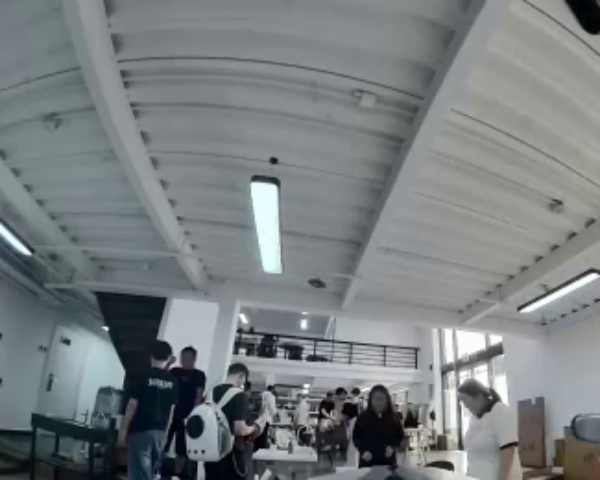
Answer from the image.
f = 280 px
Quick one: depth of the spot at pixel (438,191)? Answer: about 2.00 m
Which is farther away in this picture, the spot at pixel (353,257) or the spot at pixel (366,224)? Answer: the spot at pixel (353,257)
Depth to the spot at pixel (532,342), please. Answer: about 3.58 m
